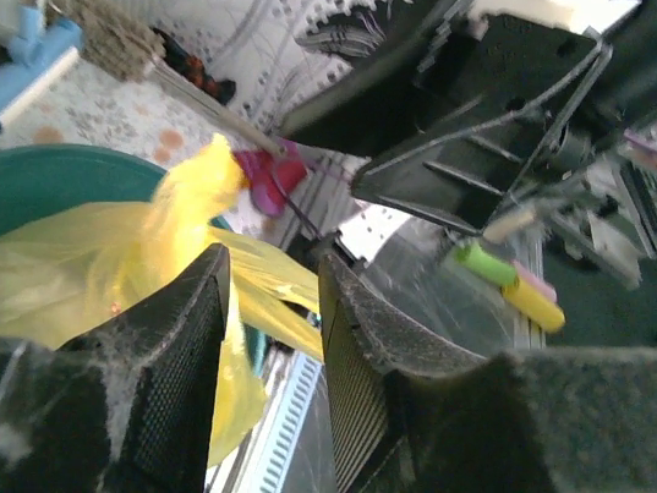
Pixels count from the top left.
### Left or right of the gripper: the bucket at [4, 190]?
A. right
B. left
B.

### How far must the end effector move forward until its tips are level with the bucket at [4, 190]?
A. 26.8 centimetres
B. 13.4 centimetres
B.

